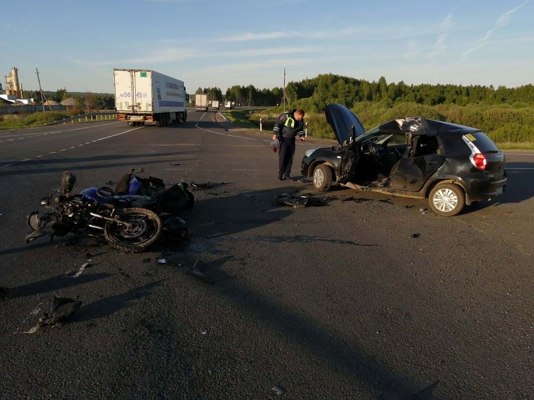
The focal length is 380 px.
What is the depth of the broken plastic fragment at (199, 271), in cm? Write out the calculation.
Endpoints: (192, 267), (214, 282)
Actual span ≈ 30.3 cm
Span in the image = √((214 − 192)² + (282 − 267)²) = 27 px
Distance = focal length × actual span / span in the image = 380 × 30.3 / 27 = 426.4 cm
